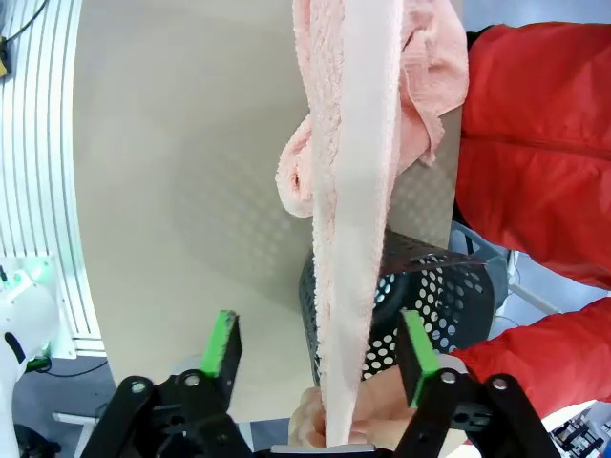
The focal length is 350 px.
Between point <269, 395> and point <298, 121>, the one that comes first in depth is point <298, 121>.
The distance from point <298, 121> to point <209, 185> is 15.1 centimetres.
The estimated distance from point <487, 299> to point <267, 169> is 34.2 centimetres.
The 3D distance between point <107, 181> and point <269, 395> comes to 45.7 centimetres.
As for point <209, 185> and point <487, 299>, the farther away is point <209, 185>.
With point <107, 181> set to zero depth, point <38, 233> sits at 11.2 centimetres.
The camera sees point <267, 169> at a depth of 47.2 centimetres.
